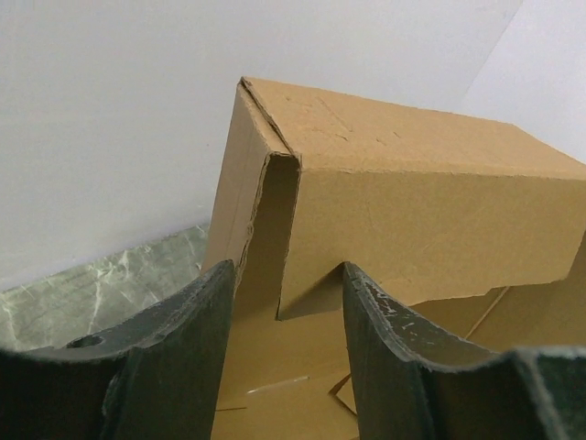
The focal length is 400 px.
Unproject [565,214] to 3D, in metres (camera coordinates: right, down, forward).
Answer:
(0.138, -0.003, 0.194)

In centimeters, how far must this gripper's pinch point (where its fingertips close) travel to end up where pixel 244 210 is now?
2.8

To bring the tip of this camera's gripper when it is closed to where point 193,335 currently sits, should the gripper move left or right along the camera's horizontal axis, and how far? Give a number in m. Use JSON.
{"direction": "left", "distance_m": 0.024}

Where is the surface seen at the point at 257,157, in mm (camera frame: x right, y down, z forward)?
(-12, -22, 139)

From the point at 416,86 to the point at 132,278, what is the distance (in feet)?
1.68

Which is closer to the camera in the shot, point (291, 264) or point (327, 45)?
point (291, 264)

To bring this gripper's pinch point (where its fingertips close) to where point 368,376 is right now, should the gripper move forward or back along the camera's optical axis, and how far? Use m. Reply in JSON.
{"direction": "back", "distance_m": 0.045}

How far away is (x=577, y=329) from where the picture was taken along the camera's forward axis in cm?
25.1

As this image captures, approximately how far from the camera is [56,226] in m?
0.34

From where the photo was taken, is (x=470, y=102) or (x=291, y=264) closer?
(x=291, y=264)

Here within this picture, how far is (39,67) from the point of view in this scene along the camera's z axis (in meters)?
0.26

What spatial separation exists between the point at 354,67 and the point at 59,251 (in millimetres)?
382

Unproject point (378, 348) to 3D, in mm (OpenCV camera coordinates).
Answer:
(20, 30, 90)

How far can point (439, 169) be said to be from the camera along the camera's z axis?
14.9 cm

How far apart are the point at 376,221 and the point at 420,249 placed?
29 millimetres

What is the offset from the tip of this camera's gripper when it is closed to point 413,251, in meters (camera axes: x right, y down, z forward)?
(0.051, -0.006, 0.010)

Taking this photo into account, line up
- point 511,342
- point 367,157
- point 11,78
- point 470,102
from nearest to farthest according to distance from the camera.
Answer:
point 367,157 → point 11,78 → point 511,342 → point 470,102

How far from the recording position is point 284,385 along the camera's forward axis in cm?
34.0

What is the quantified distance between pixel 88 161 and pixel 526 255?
0.32m

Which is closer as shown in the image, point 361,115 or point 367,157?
point 367,157

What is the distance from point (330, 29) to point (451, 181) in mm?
322

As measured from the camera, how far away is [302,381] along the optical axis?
1.142 ft

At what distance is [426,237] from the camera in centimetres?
15.9

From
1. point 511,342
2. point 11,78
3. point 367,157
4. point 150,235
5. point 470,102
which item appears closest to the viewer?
point 367,157

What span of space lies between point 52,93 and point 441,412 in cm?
30.7

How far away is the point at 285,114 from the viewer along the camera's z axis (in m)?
0.15

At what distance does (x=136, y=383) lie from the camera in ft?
0.23
